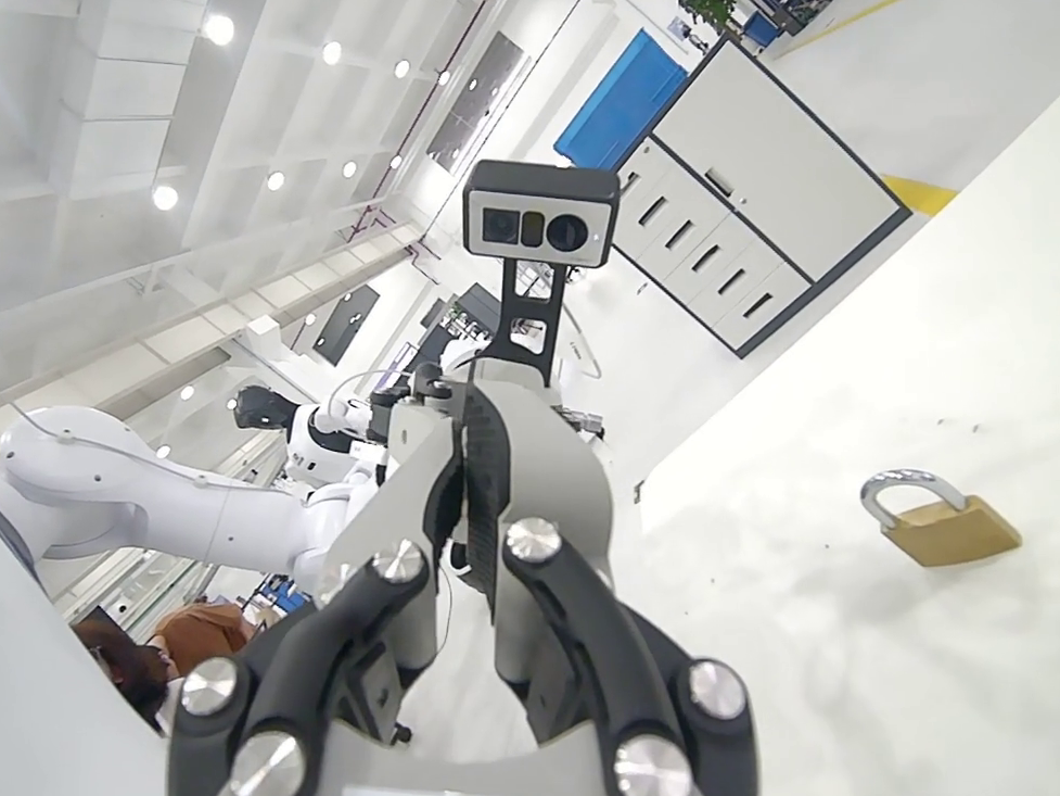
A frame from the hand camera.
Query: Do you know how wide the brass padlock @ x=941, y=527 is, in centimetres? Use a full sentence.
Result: From the image, the width of the brass padlock @ x=941, y=527 is estimated at 6.4 centimetres.
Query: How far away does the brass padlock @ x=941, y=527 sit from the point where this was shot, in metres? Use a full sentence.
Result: From the lens, the brass padlock @ x=941, y=527 is about 0.226 metres away.
